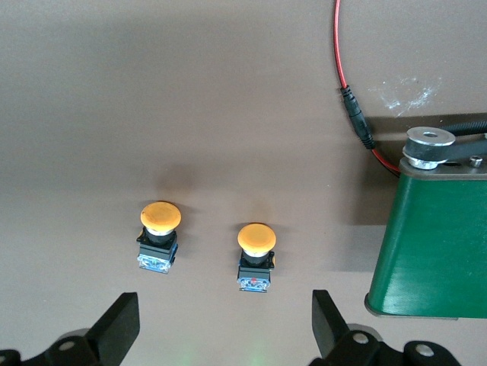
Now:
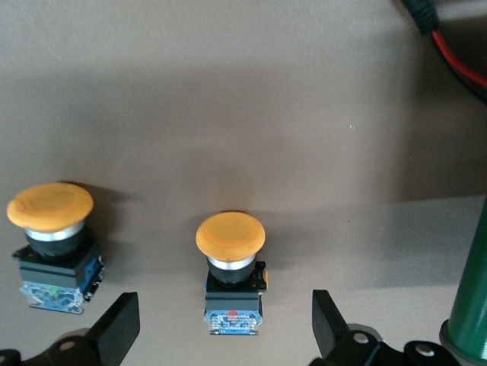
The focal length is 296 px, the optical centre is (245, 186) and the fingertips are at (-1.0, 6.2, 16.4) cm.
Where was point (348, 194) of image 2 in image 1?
[325, 218]
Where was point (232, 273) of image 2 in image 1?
[256, 259]
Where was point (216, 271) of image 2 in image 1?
[247, 257]
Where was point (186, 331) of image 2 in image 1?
[222, 287]
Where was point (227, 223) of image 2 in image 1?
[255, 232]
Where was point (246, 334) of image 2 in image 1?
[260, 291]
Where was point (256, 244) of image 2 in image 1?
[271, 245]
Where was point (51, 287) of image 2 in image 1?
[154, 258]
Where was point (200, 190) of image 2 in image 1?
[240, 211]
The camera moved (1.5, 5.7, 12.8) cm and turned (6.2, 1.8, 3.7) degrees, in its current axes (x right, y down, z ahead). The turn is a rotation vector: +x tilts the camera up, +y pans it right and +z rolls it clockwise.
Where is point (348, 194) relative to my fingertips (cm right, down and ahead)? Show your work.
Match in image 1: (325, 218)
Lens distortion: small
Corrected for the turn = (325, 218) rotated by (-6.2, -1.8, -3.7) degrees = (319, 245)
Disparity in y = 245 - 194 = 51 px
Pixels from centre = 245 - 186 = 59 px
Depth = (focal length * move down - pixels from centre * move ahead) / disparity = (296 * 5.7 - 59 * 12.8) / 51 = (1687.2 - 755.2) / 51 = 932 / 51 = 18.3 cm
Right of the camera = (x - centre x) * depth / focal length = (348 - 245) * 18.3 / 296 = 6.4 cm
Down from the camera = (y - centre y) * depth / focal length = (194 - 186) * 18.3 / 296 = 0.5 cm
Offset = (right, down, depth) - fingertips = (6.4, 0.5, 18.3) - (-1.0, 6.2, 16.4) = (7.4, -5.7, 1.9) cm
Between the fingers? no
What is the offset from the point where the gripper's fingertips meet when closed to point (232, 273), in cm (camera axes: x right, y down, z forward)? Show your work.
Match in image 1: (256, 259)
Lens distortion: small
Corrected for the turn = (256, 259) rotated by (-6.2, -1.8, -3.7) degrees = (253, 293)
Disparity in x = 253 - 232 = 21 px
Pixels from centre = 253 - 245 = 8 px
Depth = (focal length * move right - pixels from centre * move ahead) / disparity = (296 * 1.5 - 8 * 12.8) / 21 = (444 - 102.4) / 21 = 341.6 / 21 = 16.3 cm
Right of the camera = (x - centre x) * depth / focal length = (232 - 245) * 16.3 / 296 = -0.7 cm
Down from the camera = (y - centre y) * depth / focal length = (273 - 186) * 16.3 / 296 = 4.8 cm
Offset = (right, down, depth) - fingertips = (-0.7, 4.8, 16.3) - (-1.0, 6.2, 16.4) = (0.3, -1.4, -0.1) cm
Between the fingers? maybe
